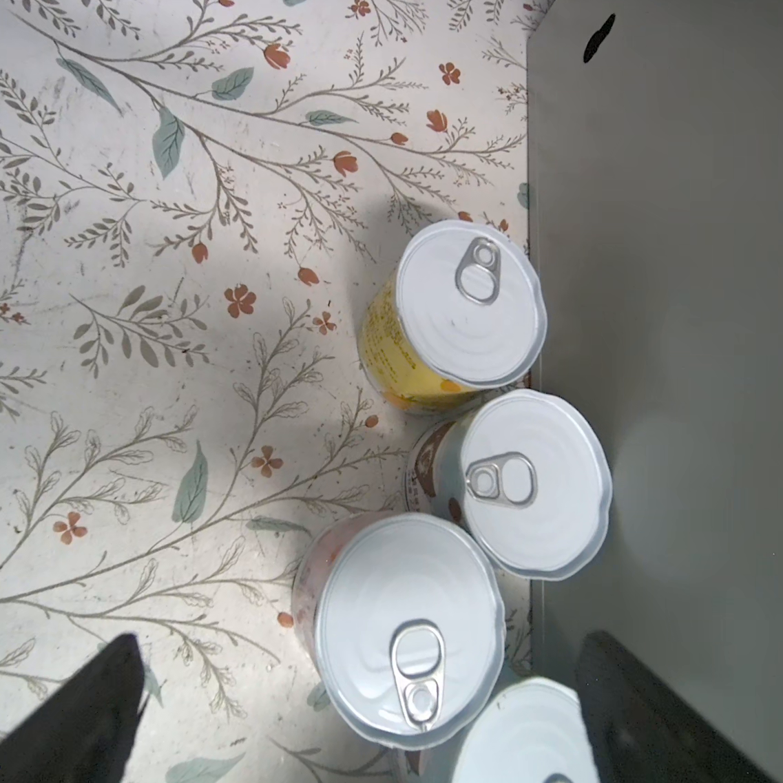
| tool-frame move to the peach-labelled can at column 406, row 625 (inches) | 0.7 right, 2.4 down and 2.2 forward |
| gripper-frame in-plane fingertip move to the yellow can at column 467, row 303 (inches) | 2.0 right and 1.1 up |
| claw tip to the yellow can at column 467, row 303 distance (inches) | 6.0 |
